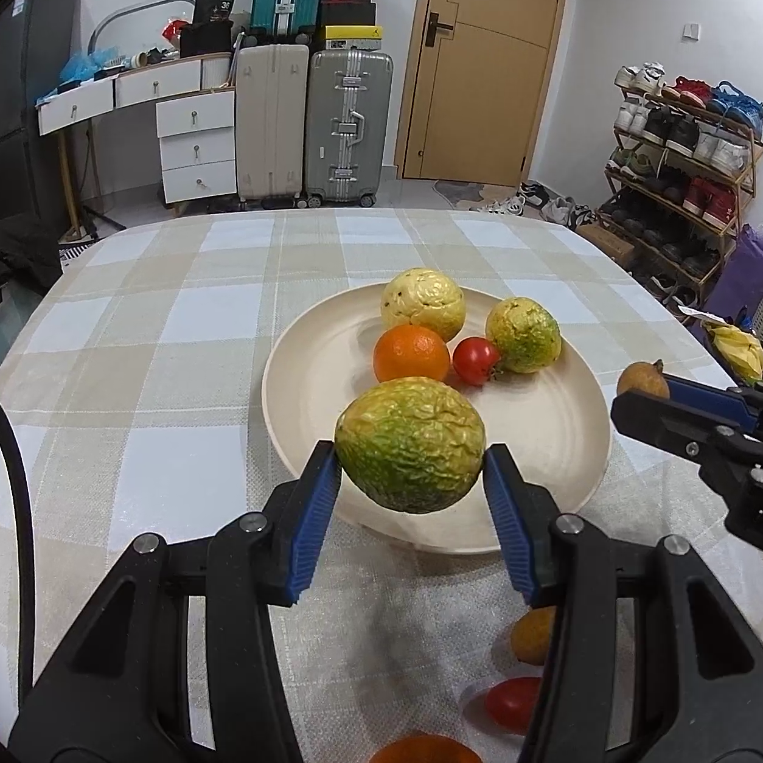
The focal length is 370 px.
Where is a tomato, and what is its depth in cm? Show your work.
Pixel: (476, 362)
Edges: (460, 380), (487, 340)
Span in pixels = √((487 - 460)² + (380 - 340)²) = 48 px
True span ≈ 2.9 cm
Distance from the camera = focal length × true span / span in pixels = 370 × 2.9 / 48 = 22.4 cm
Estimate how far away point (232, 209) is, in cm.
145.0
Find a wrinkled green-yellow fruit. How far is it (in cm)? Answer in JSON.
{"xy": [411, 444], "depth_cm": 10.2}
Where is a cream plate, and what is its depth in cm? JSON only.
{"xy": [549, 423], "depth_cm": 21.6}
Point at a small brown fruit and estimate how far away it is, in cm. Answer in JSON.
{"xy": [534, 636], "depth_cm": 10.6}
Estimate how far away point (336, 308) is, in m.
0.24
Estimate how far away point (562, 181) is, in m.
2.03
